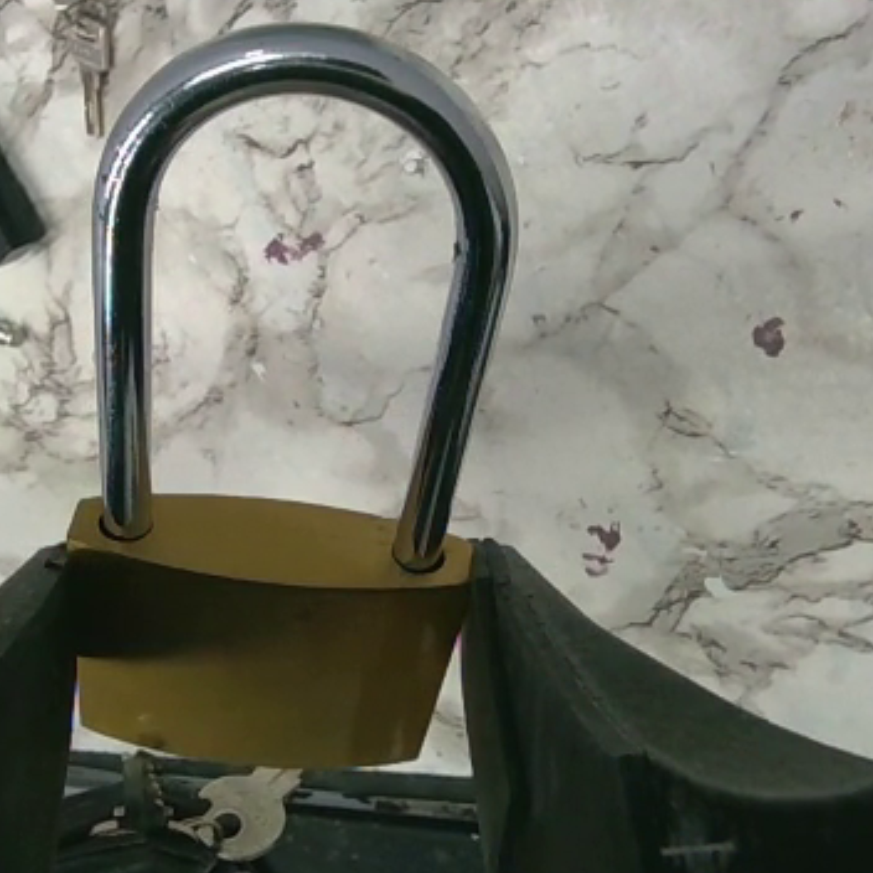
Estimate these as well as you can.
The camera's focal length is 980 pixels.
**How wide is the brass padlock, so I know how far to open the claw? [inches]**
Close to 1.9 inches.

